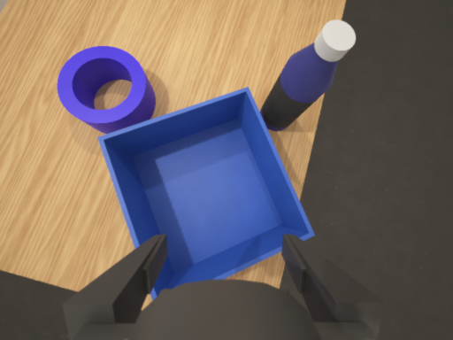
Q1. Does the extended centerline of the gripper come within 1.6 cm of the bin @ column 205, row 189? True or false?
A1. false

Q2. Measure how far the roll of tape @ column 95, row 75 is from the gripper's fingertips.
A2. 31.4 cm from the fingertips.

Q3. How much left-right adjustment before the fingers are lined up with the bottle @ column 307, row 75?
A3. Approximately 8.4 cm right.

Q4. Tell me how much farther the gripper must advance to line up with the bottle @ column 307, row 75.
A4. It's 10.4 cm.

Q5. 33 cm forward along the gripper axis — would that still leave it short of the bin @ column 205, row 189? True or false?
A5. false

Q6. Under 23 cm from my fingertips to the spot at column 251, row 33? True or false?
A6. false

